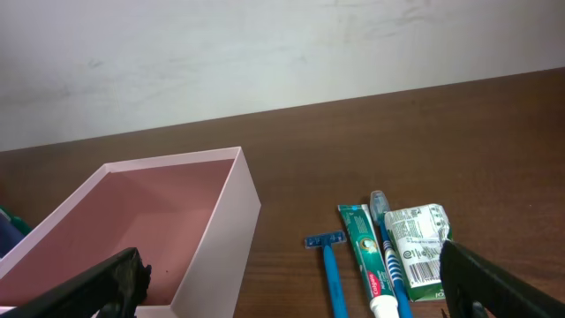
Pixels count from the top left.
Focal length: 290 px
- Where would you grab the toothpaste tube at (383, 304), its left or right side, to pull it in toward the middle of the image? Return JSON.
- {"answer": "left"}
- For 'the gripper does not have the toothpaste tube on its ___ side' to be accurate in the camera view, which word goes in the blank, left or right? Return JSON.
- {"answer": "left"}
